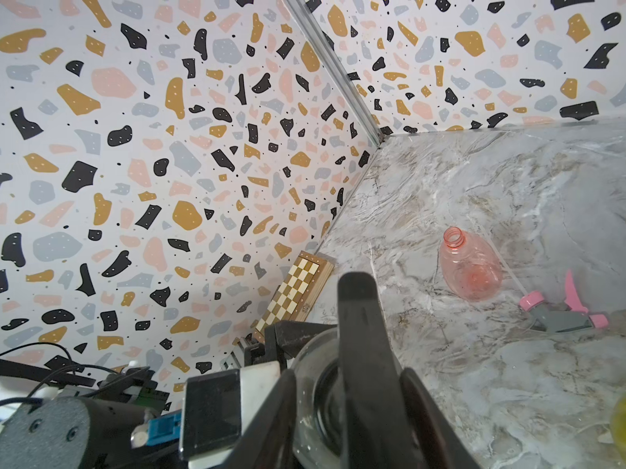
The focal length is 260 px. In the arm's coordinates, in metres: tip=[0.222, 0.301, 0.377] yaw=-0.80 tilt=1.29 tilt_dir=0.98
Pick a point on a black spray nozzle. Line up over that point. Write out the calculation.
Black spray nozzle: pixel (360, 324)
Spot straight below the gripper: (524, 466)
Gap right in the image ≈ 0.015 m, after correcting for the viewing angle (in raw pixels, the point is left of the landing spot)
Gap up in the image ≈ 0.011 m
Image right, in the arm's axes = (cos(yaw), sin(yaw)) = (cos(-0.80), sin(-0.80)) = (0.697, -0.717)
Image up, in the arm's axes = (-sin(yaw), cos(yaw)) = (0.717, 0.697)
Move = gap right × image right + gap up × image up = 0.015 × (0.697, -0.717) + 0.011 × (0.717, 0.697) = (0.018, -0.003) m
New position = tip + move = (0.222, 0.301) + (0.018, -0.003) = (0.240, 0.298) m
Distance to move = √(0.018² + (-0.003)²) = 0.018 m
Lined up before the move (within 0.02 m)? 0.018 < 0.02, so yes
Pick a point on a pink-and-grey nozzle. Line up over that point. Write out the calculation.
Pink-and-grey nozzle: pixel (563, 315)
Spot straight below the gripper: (524, 466)
Gap right in the image ≈ 0.107 m
Gap up in the image ≈ 0.140 m
Image right, in the arm's axes = (cos(yaw), sin(yaw)) = (cos(-0.80), sin(-0.80)) = (0.697, -0.717)
Image up, in the arm's axes = (-sin(yaw), cos(yaw)) = (0.717, 0.697)
Move = gap right × image right + gap up × image up = 0.107 × (0.697, -0.717) + 0.140 × (0.717, 0.697) = (0.175, 0.021) m
New position = tip + move = (0.222, 0.301) + (0.175, 0.021) = (0.397, 0.322) m
Distance to move = √(0.175² + 0.021²) = 0.176 m
Lined up before the move (within 0.02 m)? 0.176 ≥ 0.02, so no
